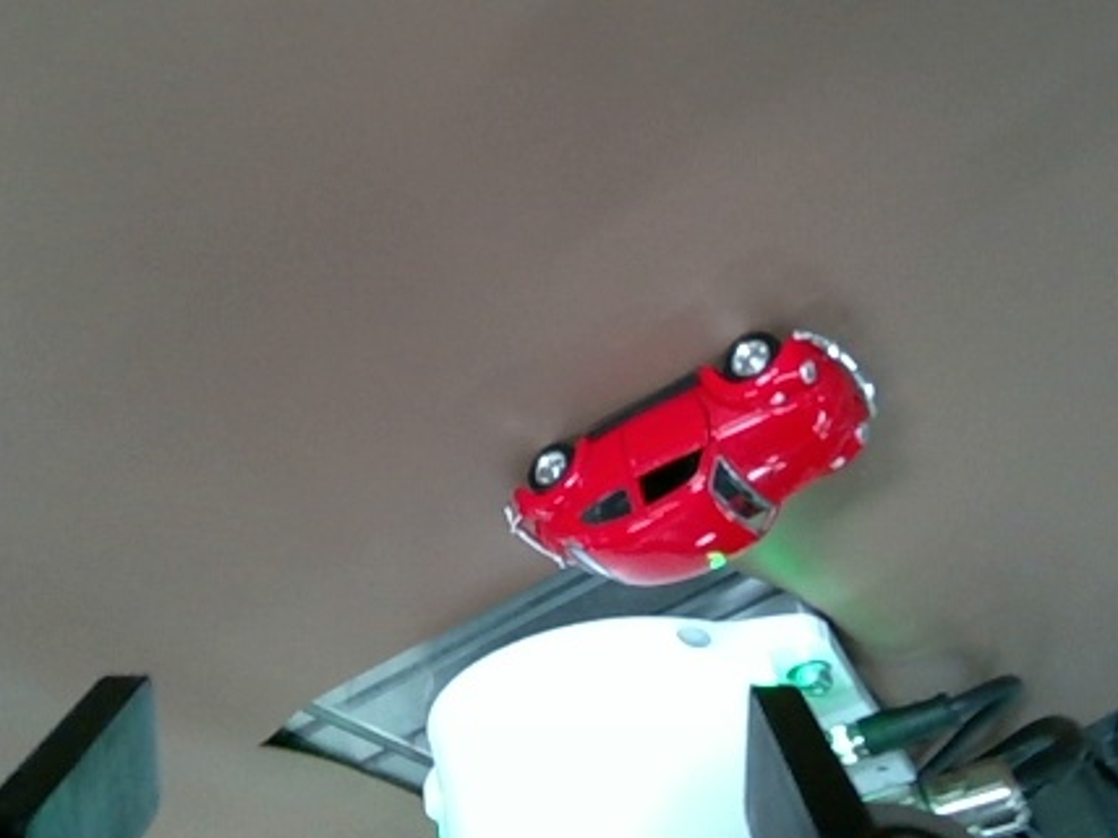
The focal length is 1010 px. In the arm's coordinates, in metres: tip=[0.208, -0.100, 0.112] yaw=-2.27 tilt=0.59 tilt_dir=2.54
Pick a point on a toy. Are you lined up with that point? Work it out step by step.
Toy: at (672, 484)
Spot straight below the gripper: (444, 257)
Error right in the picture ≈ 0.058 m
Error up in the picture ≈ -0.057 m
Picture right, in the arm's axes = (cos(yaw), sin(yaw)) = (cos(-2.27), sin(-2.27)) = (-0.644, -0.765)
Picture up, in the arm's axes = (-sin(yaw), cos(yaw)) = (0.765, -0.644)
Move = error right · picture right + error up · picture up = 0.058 · (-0.644, -0.765) + (-0.057) · (0.765, -0.644) = (-0.081, -0.008) m
New position = tip + move = (0.208, -0.100) + (-0.081, -0.008) = (0.127, -0.108) m
Length of the move = √((-0.081)² + (-0.008)²) = 0.081 m
Lined up (within 0.02 m)? 0.081 ≥ 0.02, so no
